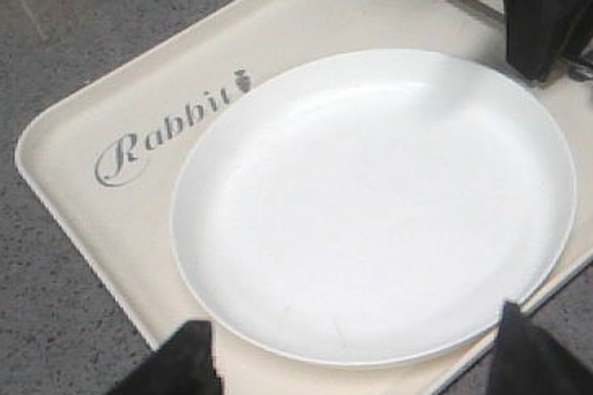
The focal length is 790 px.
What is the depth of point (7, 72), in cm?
48.6
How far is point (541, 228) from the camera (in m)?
0.35
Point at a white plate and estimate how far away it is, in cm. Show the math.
Pixel: (382, 194)
Edges: (175, 245), (572, 170)
Apparent size = √((572 - 175)² + (245 - 170)²) = 404 px
True size ≈ 18.0 cm
Distance from the camera = focal length × true size / apparent size = 790 × 18.0 / 404 = 35.2 cm
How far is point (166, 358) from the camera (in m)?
0.10
